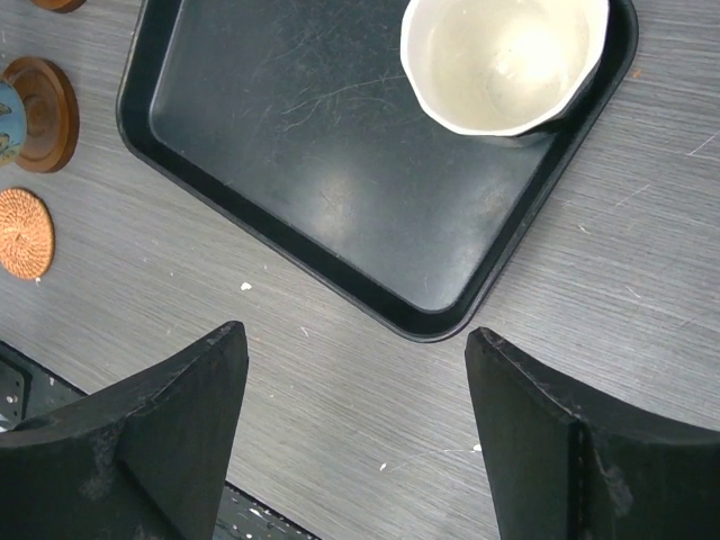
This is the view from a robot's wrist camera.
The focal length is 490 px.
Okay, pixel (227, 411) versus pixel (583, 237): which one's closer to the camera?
Pixel (227, 411)
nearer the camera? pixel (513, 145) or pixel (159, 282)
Pixel (513, 145)
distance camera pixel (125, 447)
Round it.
7 centimetres
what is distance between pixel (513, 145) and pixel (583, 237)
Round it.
7 centimetres
